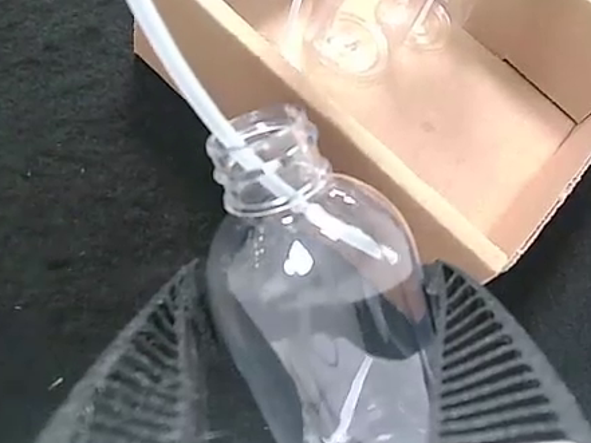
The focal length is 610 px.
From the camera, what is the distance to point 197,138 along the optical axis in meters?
0.226

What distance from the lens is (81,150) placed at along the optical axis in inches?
8.34

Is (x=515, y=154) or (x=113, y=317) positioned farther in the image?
(x=515, y=154)

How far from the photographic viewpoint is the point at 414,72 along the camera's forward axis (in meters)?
0.272

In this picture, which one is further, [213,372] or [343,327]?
[213,372]

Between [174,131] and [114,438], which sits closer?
[114,438]

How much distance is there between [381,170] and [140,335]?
95 millimetres

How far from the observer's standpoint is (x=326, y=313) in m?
0.122

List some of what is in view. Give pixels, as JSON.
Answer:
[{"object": "clear bottle", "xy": [318, 328]}]

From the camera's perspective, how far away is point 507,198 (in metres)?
0.250

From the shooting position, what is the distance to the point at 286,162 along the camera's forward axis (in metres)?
0.121

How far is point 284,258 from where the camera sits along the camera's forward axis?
0.123m

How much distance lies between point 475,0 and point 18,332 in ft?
0.765

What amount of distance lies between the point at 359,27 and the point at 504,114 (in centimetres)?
7.8

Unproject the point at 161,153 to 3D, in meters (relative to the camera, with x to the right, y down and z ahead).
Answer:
(-0.047, -0.024, 0.219)

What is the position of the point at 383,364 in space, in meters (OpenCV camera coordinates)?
(0.018, 0.029, 0.121)

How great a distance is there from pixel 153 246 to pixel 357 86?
113 mm

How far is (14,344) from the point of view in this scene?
0.179m
